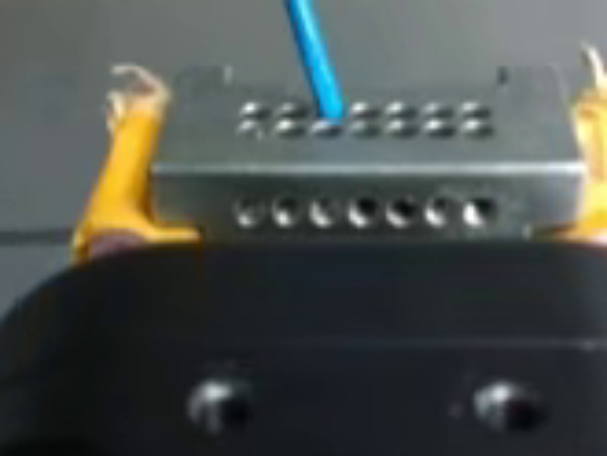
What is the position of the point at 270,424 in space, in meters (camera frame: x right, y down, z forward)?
(-0.002, 0.013, 0.075)

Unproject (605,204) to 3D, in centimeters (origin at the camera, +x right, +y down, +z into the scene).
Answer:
(3.4, -0.3, 12.2)

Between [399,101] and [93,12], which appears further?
[93,12]

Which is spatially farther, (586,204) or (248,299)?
(586,204)

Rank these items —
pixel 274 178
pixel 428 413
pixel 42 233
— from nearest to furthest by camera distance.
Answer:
1. pixel 428 413
2. pixel 274 178
3. pixel 42 233

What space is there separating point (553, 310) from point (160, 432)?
3.2cm

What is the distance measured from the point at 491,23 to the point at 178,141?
137 millimetres

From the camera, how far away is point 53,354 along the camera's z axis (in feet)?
0.277

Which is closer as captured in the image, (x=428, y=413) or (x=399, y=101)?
(x=428, y=413)

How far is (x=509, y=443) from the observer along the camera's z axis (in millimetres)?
72

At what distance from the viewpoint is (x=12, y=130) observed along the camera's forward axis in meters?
0.293

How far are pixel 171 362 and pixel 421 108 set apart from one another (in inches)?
2.26

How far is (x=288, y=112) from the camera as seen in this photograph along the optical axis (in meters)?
0.129

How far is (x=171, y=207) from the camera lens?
12.2 cm

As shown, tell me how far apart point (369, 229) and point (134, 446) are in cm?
5.3

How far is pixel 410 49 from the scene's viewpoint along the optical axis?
0.252 metres

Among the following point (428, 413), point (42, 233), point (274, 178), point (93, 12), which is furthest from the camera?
point (42, 233)

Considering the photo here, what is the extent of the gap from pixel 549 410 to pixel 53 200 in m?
0.237

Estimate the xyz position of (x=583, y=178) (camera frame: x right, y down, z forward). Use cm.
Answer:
(3.0, -0.5, 11.8)

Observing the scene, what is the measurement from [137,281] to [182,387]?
0.049ft

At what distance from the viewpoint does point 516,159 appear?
0.118 m

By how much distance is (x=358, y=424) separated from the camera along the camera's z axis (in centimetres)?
7.4

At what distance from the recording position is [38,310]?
0.302 ft
